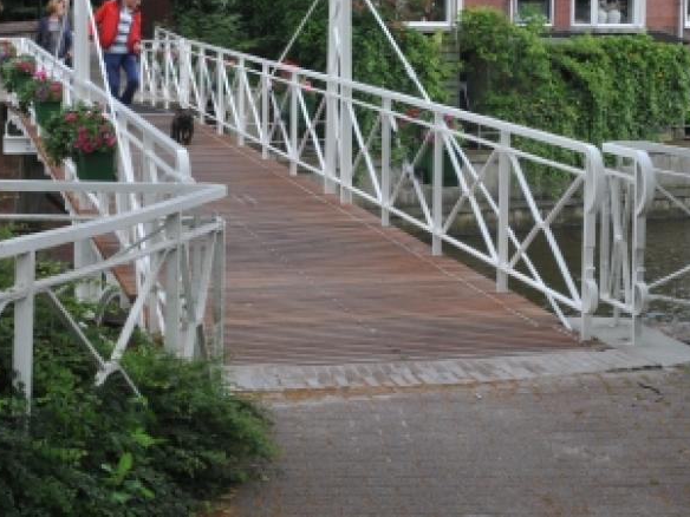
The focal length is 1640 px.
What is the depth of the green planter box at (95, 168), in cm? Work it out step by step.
Opposite edges: (75, 165), (116, 165)
Real size: about 30.8 cm
Size in pixels = 116 - 75 = 41 px
Depth = focal length * real size / size in pixels = 1640 * 30.8 / 41 = 1232.0 cm
